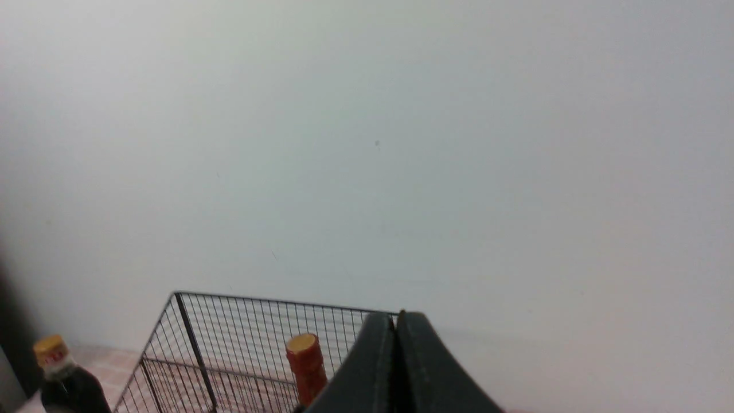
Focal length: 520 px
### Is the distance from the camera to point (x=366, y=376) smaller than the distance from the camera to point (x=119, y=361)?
Yep

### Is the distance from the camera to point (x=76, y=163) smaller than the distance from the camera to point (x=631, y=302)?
Nope

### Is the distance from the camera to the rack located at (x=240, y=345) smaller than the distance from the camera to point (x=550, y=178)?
Nope

